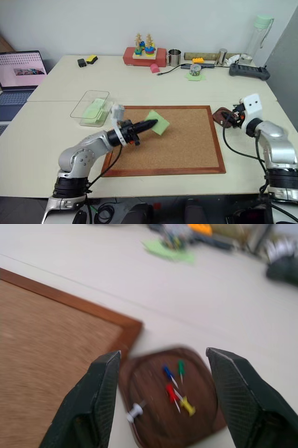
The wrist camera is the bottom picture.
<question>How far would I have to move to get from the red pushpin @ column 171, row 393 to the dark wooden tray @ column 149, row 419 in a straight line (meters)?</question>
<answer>0.031 meters or so.</answer>
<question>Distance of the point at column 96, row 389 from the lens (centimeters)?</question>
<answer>It's 6.5 centimeters away.</answer>
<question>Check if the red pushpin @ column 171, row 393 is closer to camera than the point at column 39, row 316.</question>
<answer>yes</answer>
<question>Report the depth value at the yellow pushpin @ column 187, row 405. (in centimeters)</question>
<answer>Around 16.0 centimeters.</answer>
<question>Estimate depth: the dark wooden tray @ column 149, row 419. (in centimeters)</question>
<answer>That's 15.0 centimeters.</answer>
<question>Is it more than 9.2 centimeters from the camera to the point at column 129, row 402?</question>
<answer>yes</answer>
